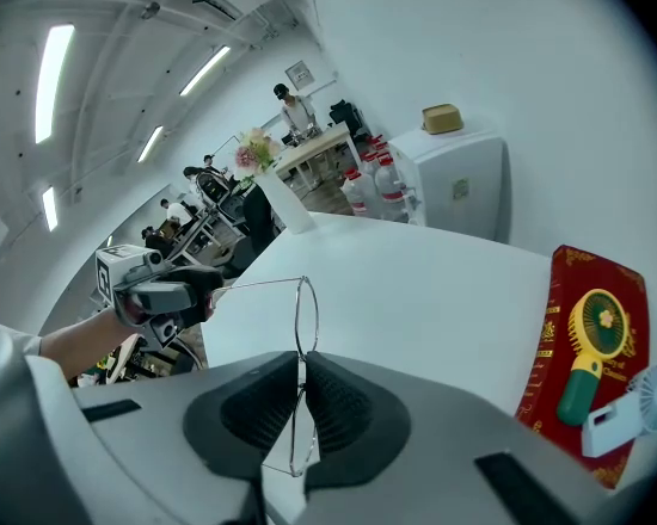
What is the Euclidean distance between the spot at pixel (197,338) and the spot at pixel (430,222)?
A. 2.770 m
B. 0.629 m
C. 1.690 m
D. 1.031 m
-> A. 2.770 m
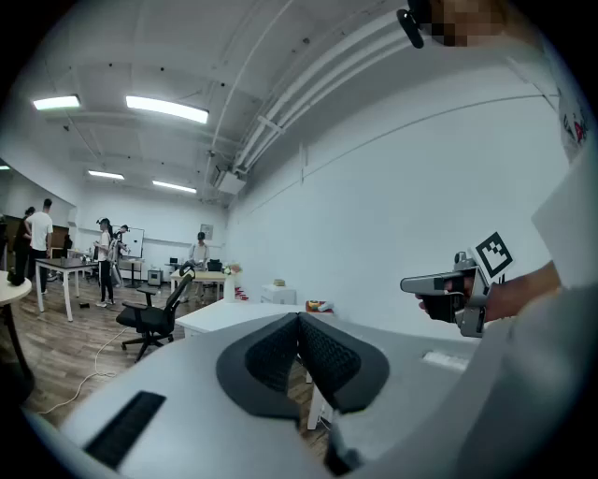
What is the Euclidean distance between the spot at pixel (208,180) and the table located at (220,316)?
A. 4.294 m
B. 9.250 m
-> A. 4.294 m
